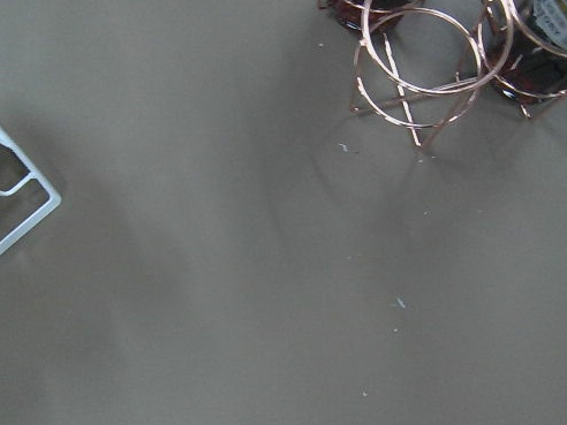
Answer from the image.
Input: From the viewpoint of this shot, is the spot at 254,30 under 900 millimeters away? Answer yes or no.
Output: yes
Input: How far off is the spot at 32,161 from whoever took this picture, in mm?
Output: 427
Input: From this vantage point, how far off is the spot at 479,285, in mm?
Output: 396
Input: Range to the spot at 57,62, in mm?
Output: 441
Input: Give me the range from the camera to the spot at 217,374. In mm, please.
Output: 393
